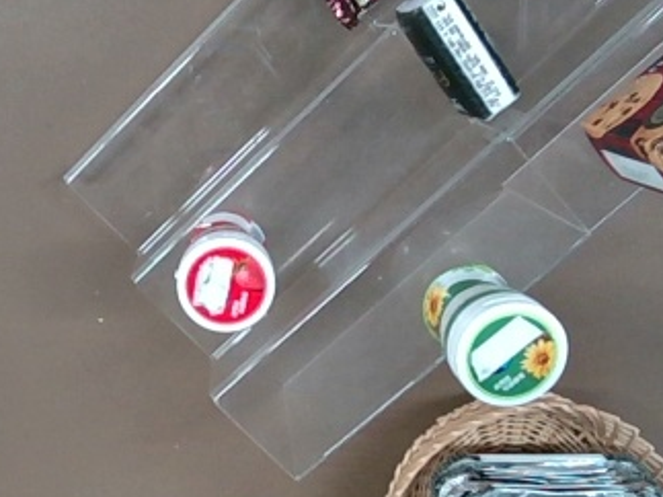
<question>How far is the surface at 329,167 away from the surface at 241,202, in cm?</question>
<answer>6.7 cm</answer>
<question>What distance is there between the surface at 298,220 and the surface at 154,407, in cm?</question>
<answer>18.1 cm</answer>
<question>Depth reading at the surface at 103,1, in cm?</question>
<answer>53.8 cm</answer>
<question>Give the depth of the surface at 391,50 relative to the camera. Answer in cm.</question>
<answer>56.4 cm</answer>
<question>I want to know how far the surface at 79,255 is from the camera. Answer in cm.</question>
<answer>57.6 cm</answer>
